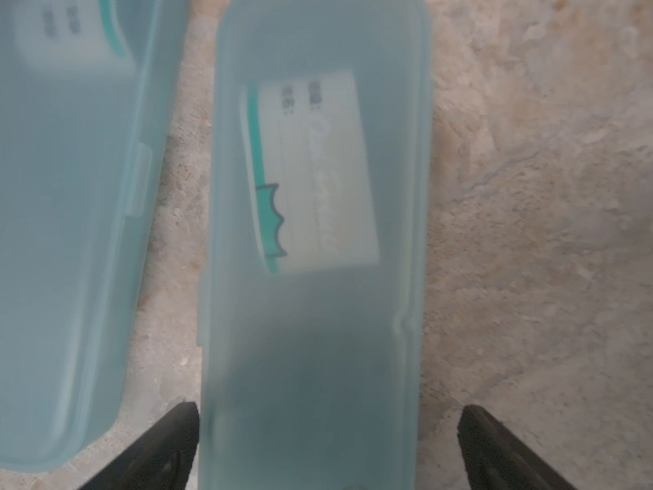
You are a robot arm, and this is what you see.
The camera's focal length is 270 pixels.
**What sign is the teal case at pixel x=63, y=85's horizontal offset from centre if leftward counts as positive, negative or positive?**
positive

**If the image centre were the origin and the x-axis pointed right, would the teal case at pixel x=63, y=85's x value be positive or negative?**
negative

